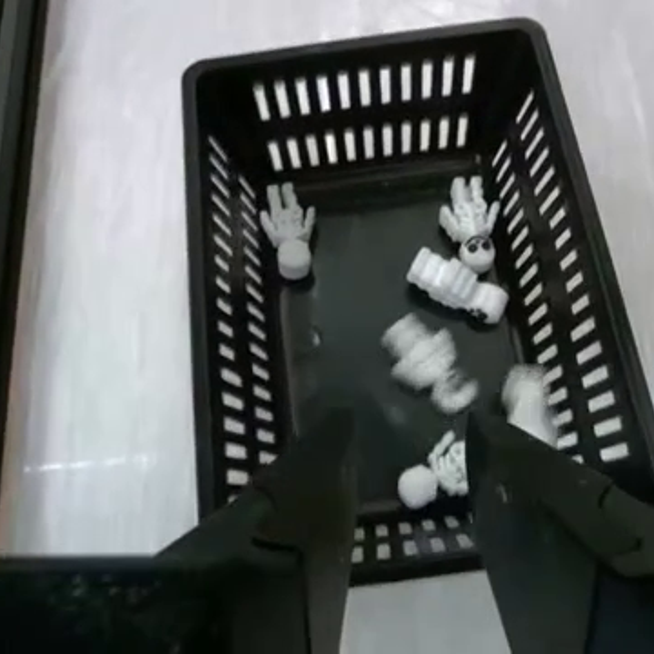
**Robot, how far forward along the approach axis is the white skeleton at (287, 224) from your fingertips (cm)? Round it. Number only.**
12

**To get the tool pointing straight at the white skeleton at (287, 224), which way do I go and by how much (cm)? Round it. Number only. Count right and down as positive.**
[-4, -2]

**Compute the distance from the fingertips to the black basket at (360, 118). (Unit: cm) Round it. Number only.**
13

